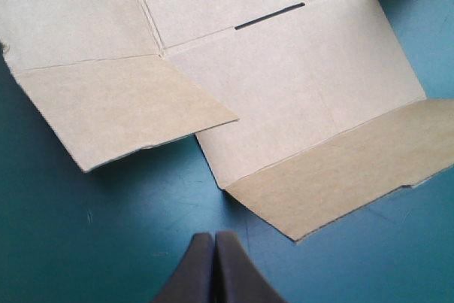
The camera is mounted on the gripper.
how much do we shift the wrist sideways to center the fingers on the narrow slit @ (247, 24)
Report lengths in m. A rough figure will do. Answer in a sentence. Centering the tool tip on the narrow slit @ (247, 24) calls for a sideways translation of 0.03 metres right.
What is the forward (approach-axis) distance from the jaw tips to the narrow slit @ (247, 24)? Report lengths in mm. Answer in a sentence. The approach depth from the fingertips to the narrow slit @ (247, 24) is about 202 millimetres.
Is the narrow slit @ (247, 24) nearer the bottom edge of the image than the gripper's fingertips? No.
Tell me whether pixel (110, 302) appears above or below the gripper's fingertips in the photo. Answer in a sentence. In the photo, pixel (110, 302) is below the gripper's fingertips.
